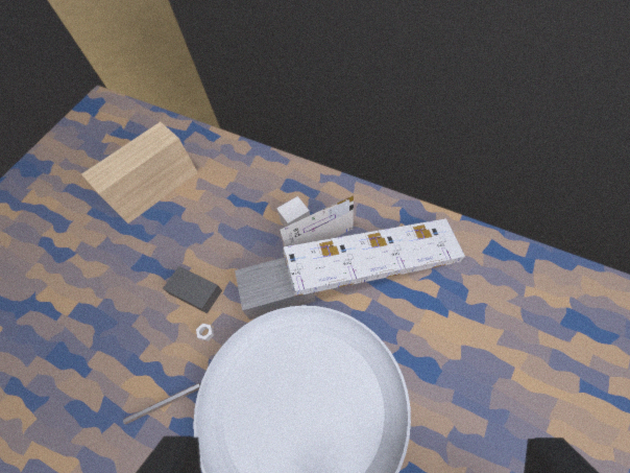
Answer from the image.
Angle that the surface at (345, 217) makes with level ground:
90 degrees
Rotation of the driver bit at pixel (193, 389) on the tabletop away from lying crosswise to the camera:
25 degrees
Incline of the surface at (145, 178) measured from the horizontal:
90 degrees
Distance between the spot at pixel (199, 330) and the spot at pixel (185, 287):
5.2 centimeters
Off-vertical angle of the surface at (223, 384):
56 degrees
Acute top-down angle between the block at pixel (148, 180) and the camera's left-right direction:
44 degrees
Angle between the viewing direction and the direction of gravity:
31 degrees
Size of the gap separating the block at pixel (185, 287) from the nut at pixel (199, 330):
1.4 centimeters
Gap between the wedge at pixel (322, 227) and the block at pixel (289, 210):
1.3 centimeters
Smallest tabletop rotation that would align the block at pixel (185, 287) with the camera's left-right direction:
28 degrees
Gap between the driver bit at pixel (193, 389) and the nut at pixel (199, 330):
4.4 centimeters
